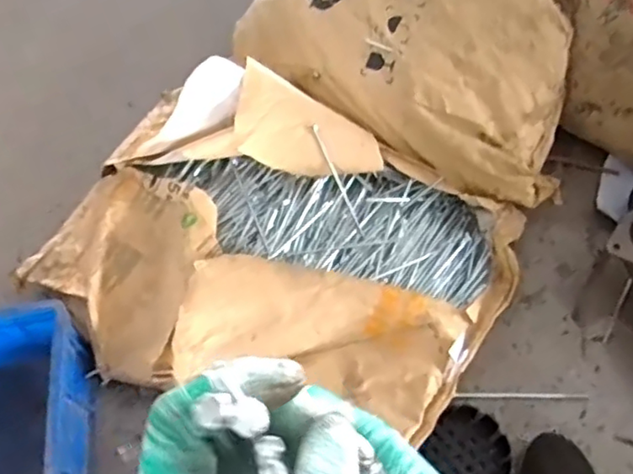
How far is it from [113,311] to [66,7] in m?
0.722

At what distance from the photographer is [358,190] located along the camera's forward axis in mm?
995

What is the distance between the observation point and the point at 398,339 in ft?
2.749

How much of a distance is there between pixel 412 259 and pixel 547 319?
0.219 m

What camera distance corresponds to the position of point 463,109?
89.9cm

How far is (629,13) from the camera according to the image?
87.3 centimetres

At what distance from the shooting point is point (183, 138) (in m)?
0.902

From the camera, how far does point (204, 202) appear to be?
89.1 cm

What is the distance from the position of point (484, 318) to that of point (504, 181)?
0.204 metres

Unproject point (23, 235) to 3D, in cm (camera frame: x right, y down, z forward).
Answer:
(-49.2, -0.4, 104.2)

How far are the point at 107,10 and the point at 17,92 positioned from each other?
0.239 meters

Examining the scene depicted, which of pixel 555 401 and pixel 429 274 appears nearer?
pixel 555 401

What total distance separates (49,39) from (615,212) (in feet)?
3.689

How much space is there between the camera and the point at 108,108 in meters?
1.143

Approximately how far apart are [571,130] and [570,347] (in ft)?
1.253

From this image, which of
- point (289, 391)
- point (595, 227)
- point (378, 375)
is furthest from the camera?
point (595, 227)

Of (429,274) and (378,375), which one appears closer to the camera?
(378,375)

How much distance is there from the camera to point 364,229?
3.093 feet

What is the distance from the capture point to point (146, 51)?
1.184 metres

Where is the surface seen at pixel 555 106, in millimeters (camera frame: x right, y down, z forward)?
(378, -207, 955)

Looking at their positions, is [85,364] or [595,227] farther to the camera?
[595,227]

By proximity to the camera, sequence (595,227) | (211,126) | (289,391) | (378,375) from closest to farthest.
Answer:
1. (289,391)
2. (378,375)
3. (211,126)
4. (595,227)

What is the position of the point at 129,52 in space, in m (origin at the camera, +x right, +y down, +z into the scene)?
(-0.368, -0.364, 1.198)
